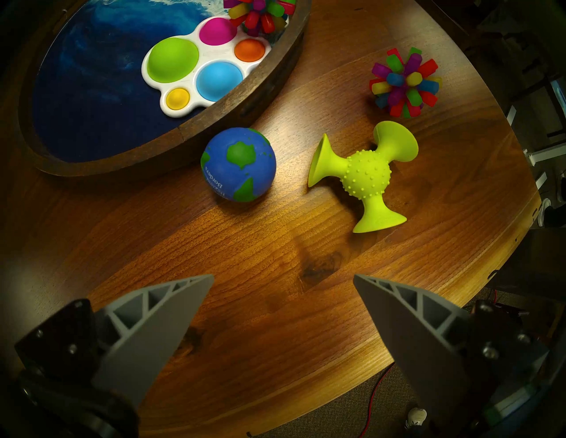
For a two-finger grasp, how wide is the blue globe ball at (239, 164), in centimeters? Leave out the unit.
6.0
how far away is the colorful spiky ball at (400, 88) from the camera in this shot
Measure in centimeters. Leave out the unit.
18.8
